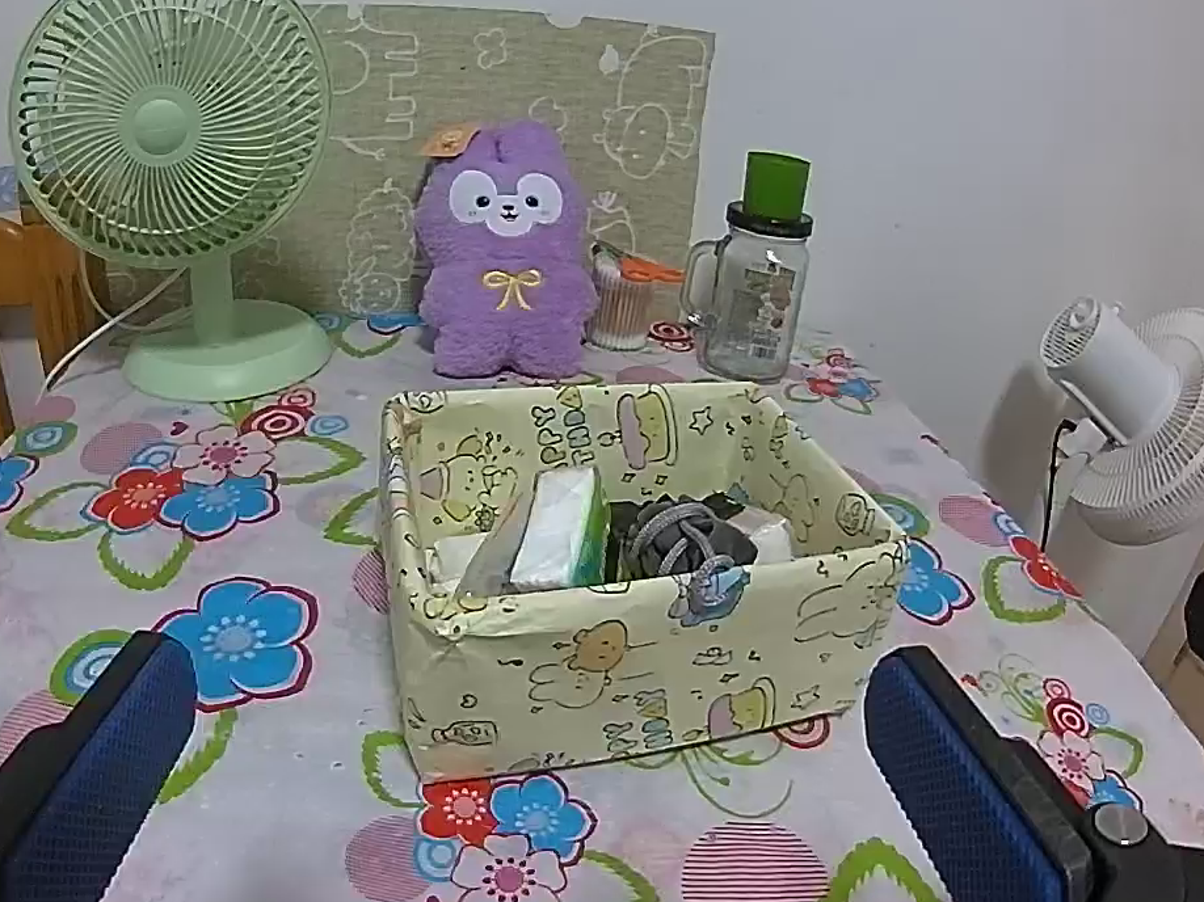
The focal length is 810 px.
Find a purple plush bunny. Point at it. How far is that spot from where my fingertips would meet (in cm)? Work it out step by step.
Where the fingertips would meet: pixel (524, 620), depth ~ 13.1 cm
Purple plush bunny: pixel (506, 265), depth ~ 61.8 cm
Ahead = object depth - fingertip depth = 61.8 - 13.1 = 48.7 cm
Right of the fingertips ~ -1.4 cm
Down from the fingertips ~ -14.7 cm
Straight-line distance = sqrt(ahead**2 + right**2 + down**2) = sqrt(48.7**2 + (-1.4)**2 + (-14.7)**2) = 50.9 cm
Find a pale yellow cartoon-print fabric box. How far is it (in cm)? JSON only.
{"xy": [624, 673], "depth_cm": 27.6}
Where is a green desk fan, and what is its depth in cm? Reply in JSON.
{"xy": [179, 176], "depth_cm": 46.0}
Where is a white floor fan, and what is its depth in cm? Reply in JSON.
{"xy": [1154, 404], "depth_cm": 66.8}
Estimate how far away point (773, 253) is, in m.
0.622
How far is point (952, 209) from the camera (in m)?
0.767
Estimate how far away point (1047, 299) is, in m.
0.827
